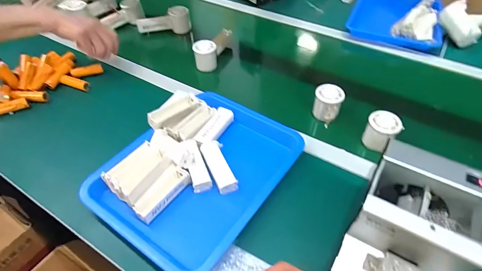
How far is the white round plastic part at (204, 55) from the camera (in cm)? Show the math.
Endpoints: (204, 39), (204, 72)
Real size ≈ 8.4 cm
Apparent size = 72 - 39 = 33 px
Focal length ≈ 290 px
Distance from the camera = focal length × real size / apparent size = 290 × 8.4 / 33 = 73.8 cm
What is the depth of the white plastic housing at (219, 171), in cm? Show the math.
Endpoints: (206, 141), (231, 192)
Real size ≈ 10.1 cm
Apparent size = √((231 - 206)² + (192 - 141)²) = 57 px
Distance from the camera = focal length × real size / apparent size = 290 × 10.1 / 57 = 51.4 cm
